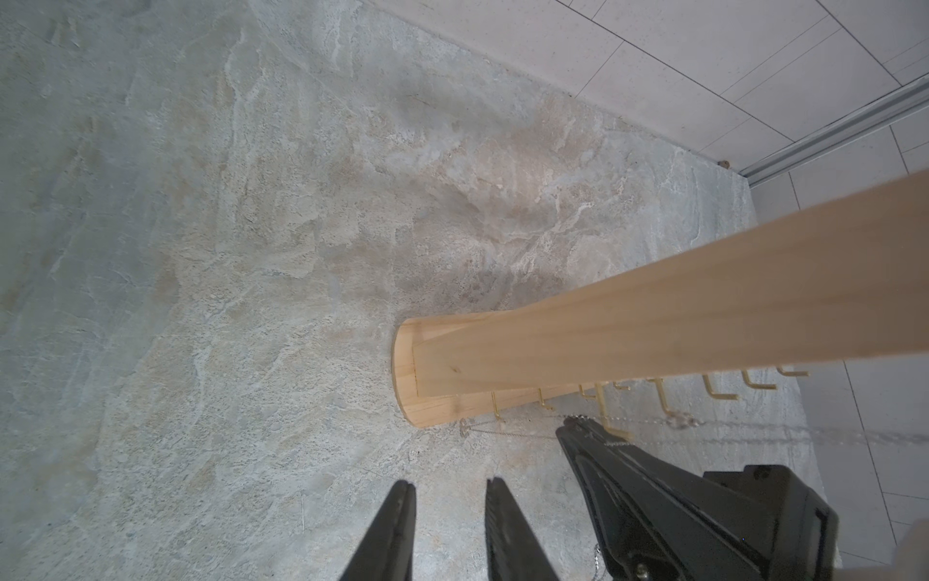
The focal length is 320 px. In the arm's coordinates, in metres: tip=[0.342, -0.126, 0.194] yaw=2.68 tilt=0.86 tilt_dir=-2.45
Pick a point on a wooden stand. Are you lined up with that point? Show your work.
Wooden stand: at (814, 287)
Where the gripper would land, going straight down: (353, 440)
Offset right in the image ≈ 0.042 m
Offset up in the image ≈ 0.041 m
Image right, in the arm's axes = (cos(yaw), sin(yaw)) = (cos(2.68), sin(2.68)) = (-0.895, 0.445)
Image up, in the arm's axes = (-sin(yaw), cos(yaw)) = (-0.445, -0.895)
Move = offset right · image right + offset up · image up = 0.042 · (-0.895, 0.445) + 0.041 · (-0.445, -0.895) = (-0.056, -0.018) m
Target = tip + move = (0.342, -0.126) + (-0.056, -0.018) = (0.286, -0.144) m
Distance to move = √((-0.056)² + (-0.018)²) = 0.059 m
Lined up (within 0.02 m)? 0.059 ≥ 0.02, so no
